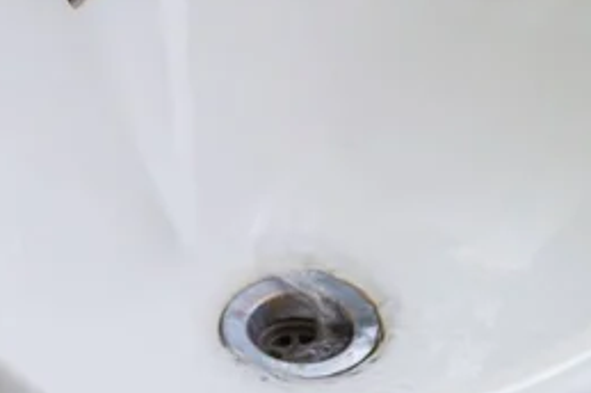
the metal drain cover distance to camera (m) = 1.26
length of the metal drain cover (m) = 0.07
